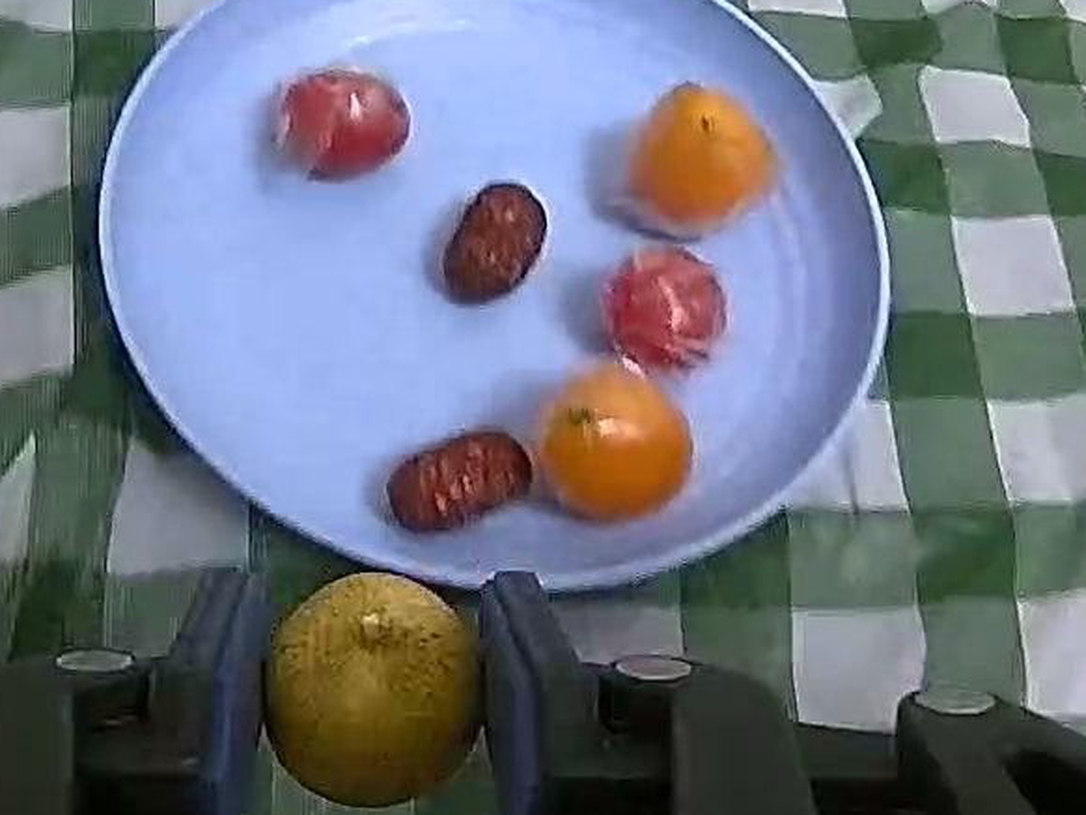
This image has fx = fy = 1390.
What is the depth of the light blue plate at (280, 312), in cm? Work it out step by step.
Real size ≈ 20.0 cm
Edge pixels: (101, 255), (885, 255)
Size in the image = 885 − 101 = 784 px
Depth = focal length × real size / size in the image = 1390 × 20.0 / 784 = 35.5 cm
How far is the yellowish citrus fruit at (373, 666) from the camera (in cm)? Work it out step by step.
Real size ≈ 2.3 cm
Edge pixels: (373, 573), (373, 806)
Size in the image = 806 − 573 = 233 px
Depth = focal length × real size / size in the image = 1390 × 2.3 / 233 = 13.7 cm
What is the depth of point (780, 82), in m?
0.376
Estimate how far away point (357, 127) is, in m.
0.358
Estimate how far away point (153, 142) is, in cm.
35.5
